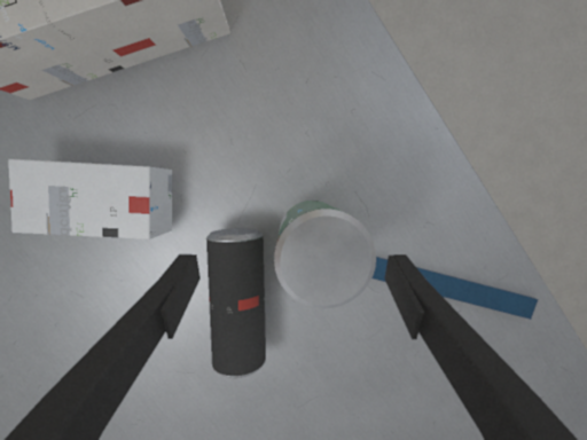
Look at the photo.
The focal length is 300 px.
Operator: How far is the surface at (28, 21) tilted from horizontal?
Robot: About 1 deg
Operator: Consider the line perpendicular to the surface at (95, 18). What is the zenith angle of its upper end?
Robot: About 90 deg
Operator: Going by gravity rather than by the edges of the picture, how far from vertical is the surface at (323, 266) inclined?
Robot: About 90 deg
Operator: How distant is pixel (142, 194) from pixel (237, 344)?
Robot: About 156 mm
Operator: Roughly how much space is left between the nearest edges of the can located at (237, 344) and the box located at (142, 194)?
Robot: About 43 mm
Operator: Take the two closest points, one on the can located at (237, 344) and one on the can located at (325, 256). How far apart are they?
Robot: About 15 mm
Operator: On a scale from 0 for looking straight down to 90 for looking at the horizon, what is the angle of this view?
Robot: About 7 deg
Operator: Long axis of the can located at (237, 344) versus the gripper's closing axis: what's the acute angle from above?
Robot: About 89 deg
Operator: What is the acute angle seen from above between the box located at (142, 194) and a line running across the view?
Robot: About 3 deg
